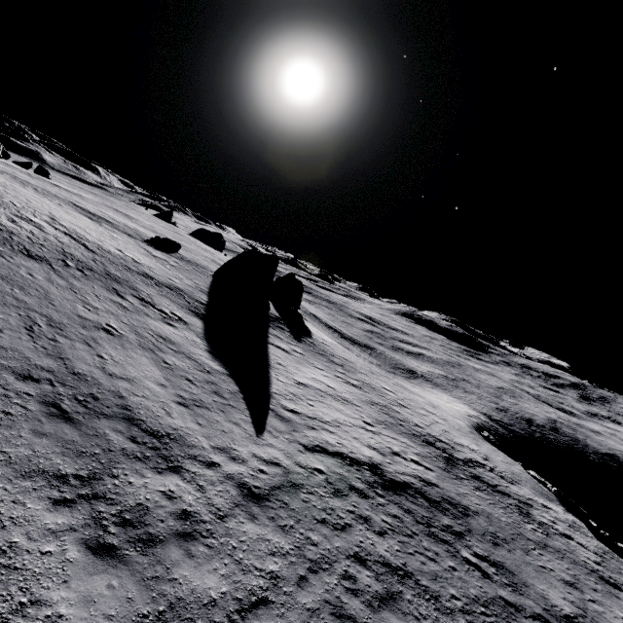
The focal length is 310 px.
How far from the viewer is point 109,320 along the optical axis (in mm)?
14508

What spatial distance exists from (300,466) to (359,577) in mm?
4116

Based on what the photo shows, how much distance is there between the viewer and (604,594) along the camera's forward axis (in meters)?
13.9

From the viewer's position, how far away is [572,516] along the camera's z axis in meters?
22.1

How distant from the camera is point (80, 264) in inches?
714

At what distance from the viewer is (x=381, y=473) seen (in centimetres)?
1441

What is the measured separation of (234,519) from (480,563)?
390 inches

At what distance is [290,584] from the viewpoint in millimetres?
7574

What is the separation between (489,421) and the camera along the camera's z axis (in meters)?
67.2

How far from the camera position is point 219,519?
8266 millimetres

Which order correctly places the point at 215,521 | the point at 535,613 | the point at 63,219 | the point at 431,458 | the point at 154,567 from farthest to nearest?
1. the point at 63,219
2. the point at 431,458
3. the point at 535,613
4. the point at 215,521
5. the point at 154,567

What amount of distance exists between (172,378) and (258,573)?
8209 millimetres

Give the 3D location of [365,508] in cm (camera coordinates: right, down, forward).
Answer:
(200, 731, 1155)

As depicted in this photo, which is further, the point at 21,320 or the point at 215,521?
the point at 21,320

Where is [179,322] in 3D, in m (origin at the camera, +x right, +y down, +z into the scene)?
(-8.17, 0.69, 19.30)

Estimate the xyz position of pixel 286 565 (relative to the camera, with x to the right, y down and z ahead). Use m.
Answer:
(-0.64, 6.51, 8.00)

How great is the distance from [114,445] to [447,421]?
28622 mm

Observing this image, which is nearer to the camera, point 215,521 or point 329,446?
point 215,521

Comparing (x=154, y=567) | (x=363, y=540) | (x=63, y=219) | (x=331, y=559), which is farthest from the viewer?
(x=63, y=219)

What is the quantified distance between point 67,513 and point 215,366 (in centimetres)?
997

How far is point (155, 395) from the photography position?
11.6 m

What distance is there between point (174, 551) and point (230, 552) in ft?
4.37

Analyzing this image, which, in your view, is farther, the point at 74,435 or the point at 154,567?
the point at 74,435
